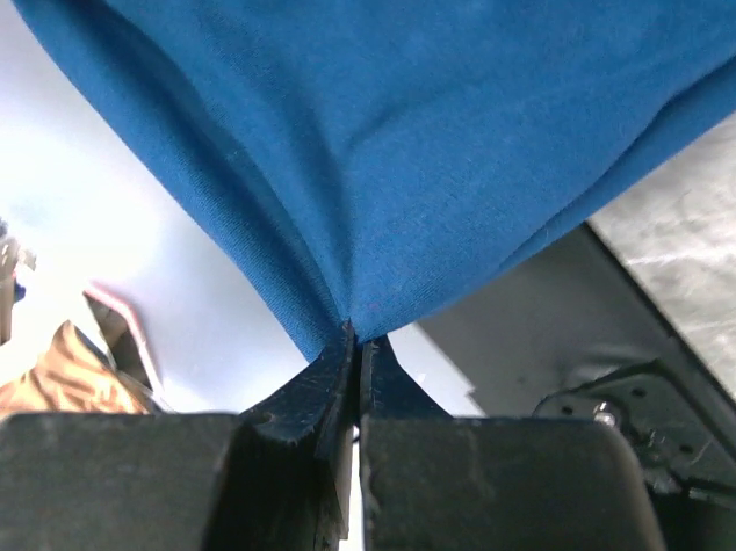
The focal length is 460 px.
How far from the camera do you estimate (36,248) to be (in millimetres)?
532

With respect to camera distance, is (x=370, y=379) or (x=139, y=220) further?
(x=139, y=220)

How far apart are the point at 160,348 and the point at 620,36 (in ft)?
1.659

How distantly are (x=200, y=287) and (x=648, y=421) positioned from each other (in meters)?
0.337

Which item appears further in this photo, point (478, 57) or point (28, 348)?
point (28, 348)

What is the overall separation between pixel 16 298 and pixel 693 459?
827 millimetres

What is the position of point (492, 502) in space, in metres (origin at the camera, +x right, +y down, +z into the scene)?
(0.008, 0.015, 0.029)

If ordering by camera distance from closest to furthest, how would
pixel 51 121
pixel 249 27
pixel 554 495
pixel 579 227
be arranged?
pixel 554 495
pixel 249 27
pixel 579 227
pixel 51 121

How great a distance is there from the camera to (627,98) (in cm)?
14.3

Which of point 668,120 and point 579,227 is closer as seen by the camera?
point 668,120

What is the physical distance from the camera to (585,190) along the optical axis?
153 millimetres

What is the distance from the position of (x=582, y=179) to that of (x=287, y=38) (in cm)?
12.1

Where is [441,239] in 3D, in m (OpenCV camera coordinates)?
(0.024, -0.012, 0.151)

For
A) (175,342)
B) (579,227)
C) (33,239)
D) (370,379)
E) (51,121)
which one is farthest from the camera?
(33,239)

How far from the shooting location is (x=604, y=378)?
23.3 centimetres

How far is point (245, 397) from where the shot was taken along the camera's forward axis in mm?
469

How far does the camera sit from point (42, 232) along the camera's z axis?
0.499 m

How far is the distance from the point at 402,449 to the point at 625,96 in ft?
0.505

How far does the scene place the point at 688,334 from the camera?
0.202 metres

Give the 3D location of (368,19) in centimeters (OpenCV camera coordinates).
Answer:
(0.0, -9.6, 16.9)

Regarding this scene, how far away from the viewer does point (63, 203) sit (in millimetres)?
437

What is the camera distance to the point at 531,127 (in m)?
0.152

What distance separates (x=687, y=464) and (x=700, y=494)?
0.014m
